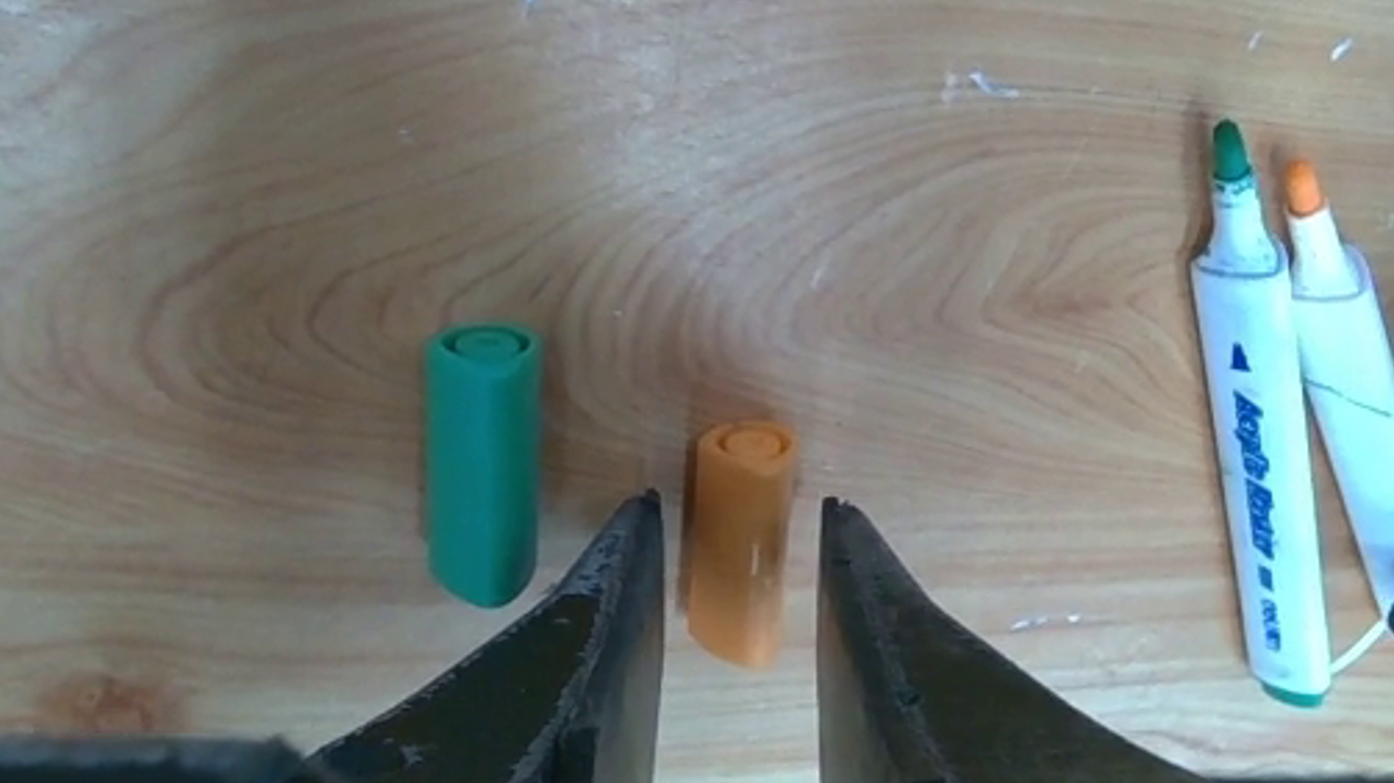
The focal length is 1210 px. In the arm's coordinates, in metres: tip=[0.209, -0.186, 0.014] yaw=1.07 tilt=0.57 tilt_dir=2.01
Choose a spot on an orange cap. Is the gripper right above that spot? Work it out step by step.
Orange cap: pixel (745, 453)
Going straight down, the gripper lands at: (743, 529)
Gap right in the picture ≈ 0.001 m
Gap up in the picture ≈ 0.009 m
Picture right, in the arm's axes = (cos(yaw), sin(yaw)) = (cos(1.07), sin(1.07)) = (0.480, 0.877)
Picture up, in the arm's axes = (-sin(yaw), cos(yaw)) = (-0.877, 0.480)
Move = gap right * picture right + gap up * picture up = 0.001 * (0.480, 0.877) + 0.009 * (-0.877, 0.480) = (-0.007, 0.005) m
Target = tip + move = (0.209, -0.186) + (-0.007, 0.005) = (0.202, -0.181) m
Distance to move = sqrt((-0.007)^2 + 0.005^2) = 0.009 m
Lined up (within 0.02 m)? 0.009 < 0.02, so yes
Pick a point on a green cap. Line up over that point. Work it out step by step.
Green cap: pixel (484, 362)
Going straight down, the gripper lands at: (743, 529)
Gap right in the picture ≈ -0.029 m
Gap up in the picture ≈ 0.026 m
Picture right, in the arm's axes = (cos(yaw), sin(yaw)) = (cos(1.07), sin(1.07)) = (0.480, 0.877)
Picture up, in the arm's axes = (-sin(yaw), cos(yaw)) = (-0.877, 0.480)
Move = gap right * picture right + gap up * picture up = -0.029 * (0.480, 0.877) + 0.026 * (-0.877, 0.480) = (-0.037, -0.013) m
Target = tip + move = (0.209, -0.186) + (-0.037, -0.013) = (0.172, -0.199) m
Distance to move = sqrt((-0.037)^2 + (-0.013)^2) = 0.039 m
Already lined up (within 0.02 m)? 0.039 >= 0.02, so no
